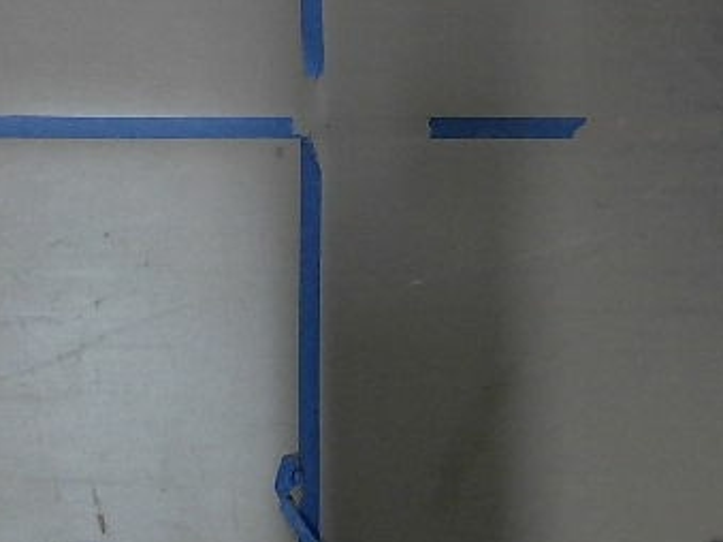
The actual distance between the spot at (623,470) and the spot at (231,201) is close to 9.3 inches.
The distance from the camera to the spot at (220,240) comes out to 18.3 inches.
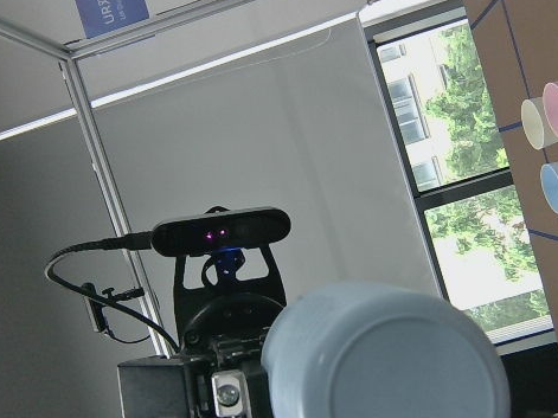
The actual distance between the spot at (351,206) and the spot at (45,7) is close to 56.3 inches.
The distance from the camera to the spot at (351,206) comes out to 88.4 inches.
